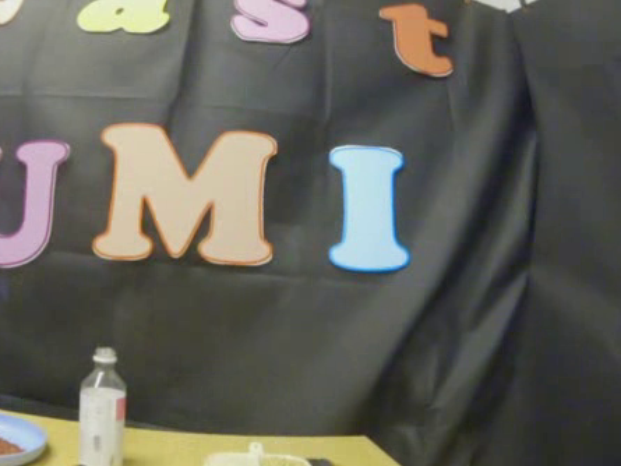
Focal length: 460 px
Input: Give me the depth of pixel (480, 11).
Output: 120.2 centimeters
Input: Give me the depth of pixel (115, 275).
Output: 85.9 centimeters
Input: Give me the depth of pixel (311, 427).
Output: 83.2 centimeters
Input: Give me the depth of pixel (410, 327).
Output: 90.3 centimeters
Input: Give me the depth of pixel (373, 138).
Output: 102.7 centimeters
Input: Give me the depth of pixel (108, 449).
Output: 47.2 centimeters
